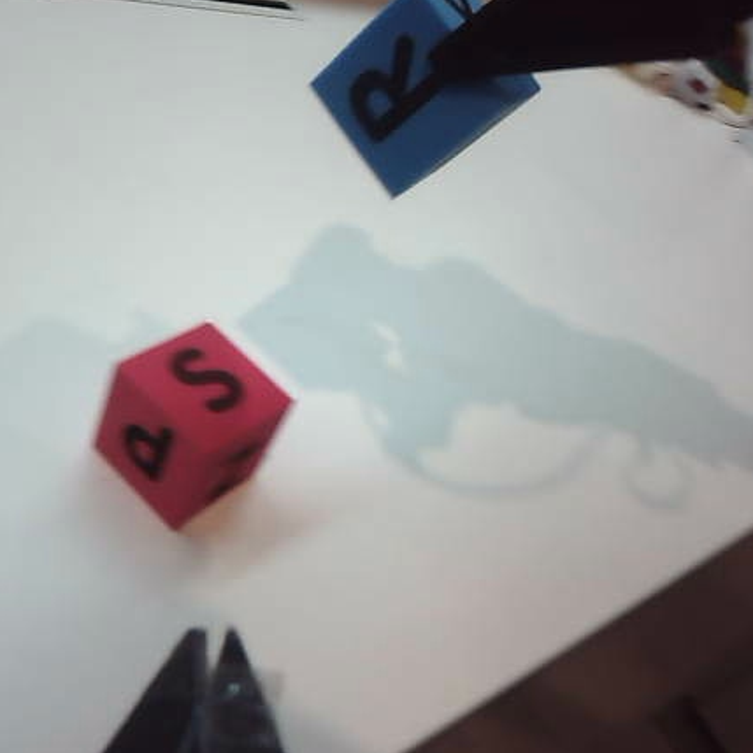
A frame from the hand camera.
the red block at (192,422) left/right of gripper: Left
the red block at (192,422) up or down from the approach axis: Down
